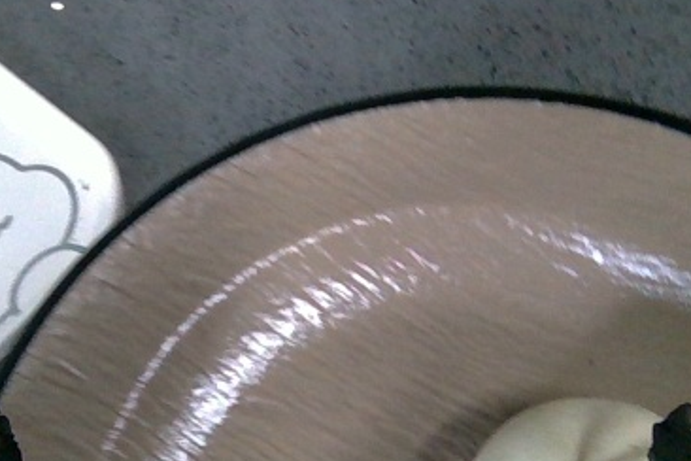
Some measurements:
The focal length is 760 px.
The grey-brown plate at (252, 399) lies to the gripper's left.
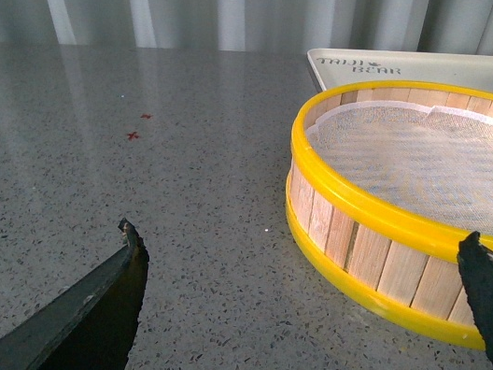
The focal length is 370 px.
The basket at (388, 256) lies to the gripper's right.
